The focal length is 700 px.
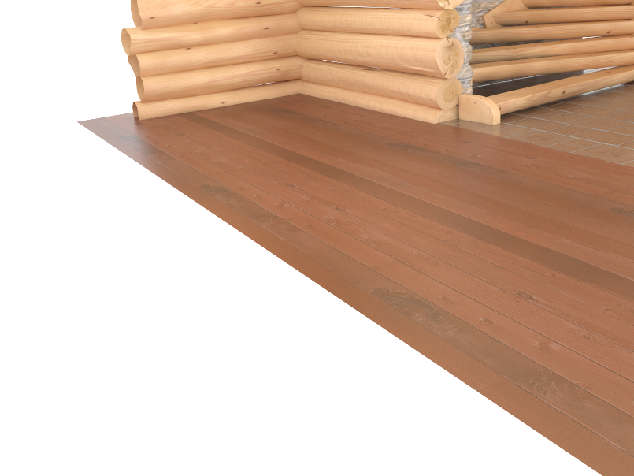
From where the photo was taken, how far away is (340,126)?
7.73 metres

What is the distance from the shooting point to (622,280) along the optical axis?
367 cm

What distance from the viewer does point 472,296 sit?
3.65m

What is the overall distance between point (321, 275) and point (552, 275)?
1.29m

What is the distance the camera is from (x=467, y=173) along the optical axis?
5.68m

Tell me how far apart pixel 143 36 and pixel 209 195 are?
3913 mm

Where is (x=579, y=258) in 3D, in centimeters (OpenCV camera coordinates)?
(151, 12, 397)

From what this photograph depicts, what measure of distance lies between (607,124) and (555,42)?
2329 millimetres

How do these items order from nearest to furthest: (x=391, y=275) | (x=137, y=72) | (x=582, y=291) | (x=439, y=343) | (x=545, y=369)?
(x=545, y=369) → (x=439, y=343) → (x=582, y=291) → (x=391, y=275) → (x=137, y=72)

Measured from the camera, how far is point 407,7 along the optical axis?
24.9ft

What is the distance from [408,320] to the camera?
3.47 m

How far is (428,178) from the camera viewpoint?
5653 millimetres

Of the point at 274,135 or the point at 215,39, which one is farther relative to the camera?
the point at 215,39

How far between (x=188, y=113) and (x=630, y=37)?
5.73 metres

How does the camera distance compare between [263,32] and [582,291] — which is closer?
[582,291]

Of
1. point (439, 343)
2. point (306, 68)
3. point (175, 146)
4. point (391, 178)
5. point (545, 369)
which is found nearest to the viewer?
point (545, 369)

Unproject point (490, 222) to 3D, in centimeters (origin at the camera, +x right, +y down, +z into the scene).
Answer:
(116, -10, 462)

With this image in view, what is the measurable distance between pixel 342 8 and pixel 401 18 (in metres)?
1.38

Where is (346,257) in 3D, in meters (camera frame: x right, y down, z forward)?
(0.18, 0.12, 4.28)

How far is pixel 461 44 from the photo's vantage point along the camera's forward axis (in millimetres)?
7444

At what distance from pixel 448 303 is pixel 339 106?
559cm

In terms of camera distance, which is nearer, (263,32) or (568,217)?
(568,217)

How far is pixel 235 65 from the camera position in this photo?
9503 mm
